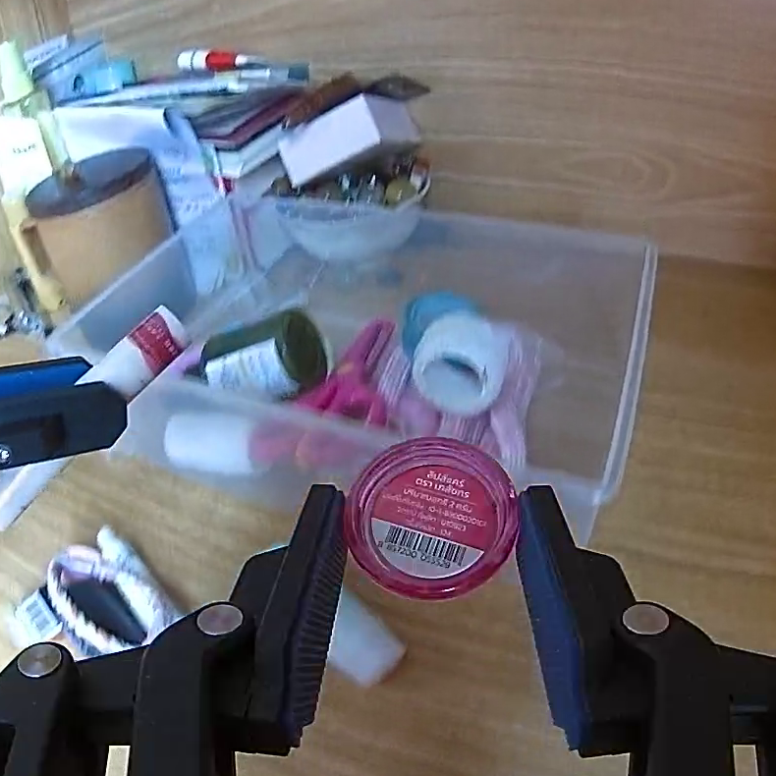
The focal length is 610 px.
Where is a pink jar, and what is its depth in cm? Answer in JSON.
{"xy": [429, 531], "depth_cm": 11.5}
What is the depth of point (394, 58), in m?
0.39
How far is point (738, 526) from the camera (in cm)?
23.1
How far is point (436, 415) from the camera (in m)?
0.26
